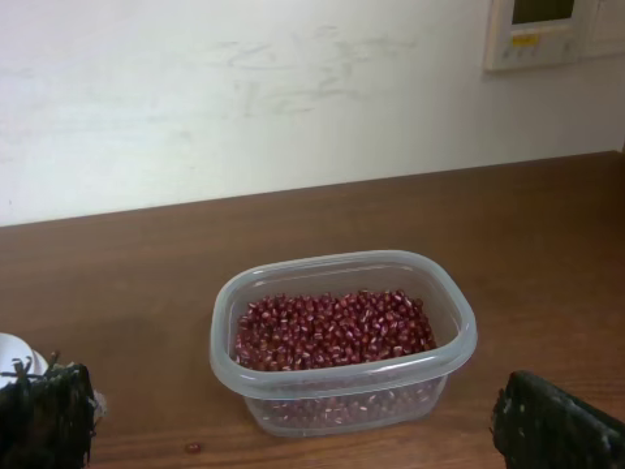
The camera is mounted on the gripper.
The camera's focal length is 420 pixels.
Question: Report the depth value at the bowl near column 378, row 392.
Options: 13.8 centimeters | 24.3 centimeters
Answer: 24.3 centimeters

Question: I need the width of the bowl near column 378, row 392.
Options: 15.4 centimeters | 9.8 centimeters | 4.0 centimeters | 6.2 centimeters
Answer: 15.4 centimeters

